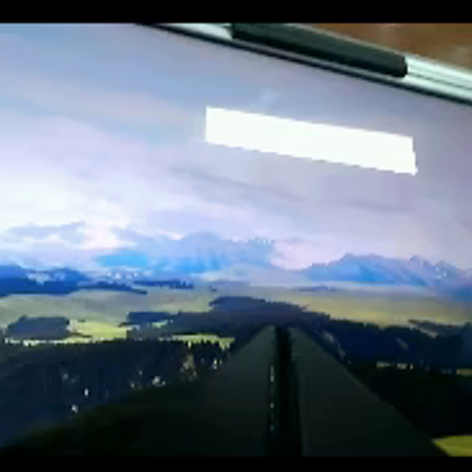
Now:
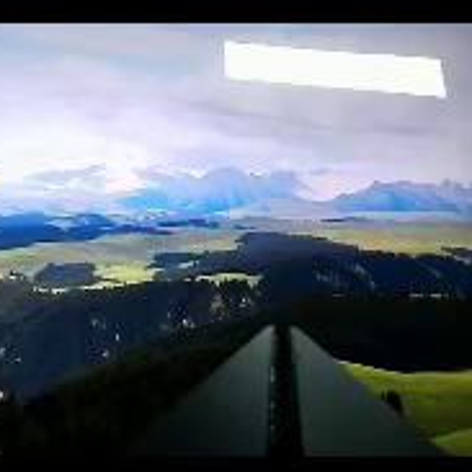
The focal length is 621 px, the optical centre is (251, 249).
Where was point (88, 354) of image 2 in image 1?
[57, 408]
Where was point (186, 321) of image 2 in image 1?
[157, 379]
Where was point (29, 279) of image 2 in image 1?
[1, 331]
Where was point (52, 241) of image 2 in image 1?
[27, 293]
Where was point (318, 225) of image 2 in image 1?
[290, 292]
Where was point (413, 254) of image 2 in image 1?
[382, 325]
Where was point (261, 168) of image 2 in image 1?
[237, 235]
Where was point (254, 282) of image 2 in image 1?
[225, 344]
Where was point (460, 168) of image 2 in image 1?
[427, 245]
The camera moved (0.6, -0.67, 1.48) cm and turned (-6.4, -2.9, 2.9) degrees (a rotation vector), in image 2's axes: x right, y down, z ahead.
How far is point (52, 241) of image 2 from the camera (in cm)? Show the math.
Match in image 1: (27, 293)
Lens distortion: small
With the camera's turn undone = (27, 293) rotated by (6.4, 2.9, -2.9) degrees = (63, 234)
Parallax in x = 63 - 52 = 11 px
Pixels from centre = 63 - 251 = -188 px
Depth = (focal length × move right - pixels from centre × move ahead) / parallax = (621 × 0.6 - (-188) × 1.48) / 11 = (372.6 - (-278.24)) / 11 = 650.84 / 11 = 59.2 cm
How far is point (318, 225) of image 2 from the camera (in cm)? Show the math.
Match in image 1: (290, 292)
Lens distortion: small
With the camera's turn undone = (290, 292) rotated by (6.4, 2.9, -2.9) degrees = (322, 220)
Parallax in y = 220 - 225 = -5 px, too small to triangulate
Depth by eye ≈ 68.1 cm
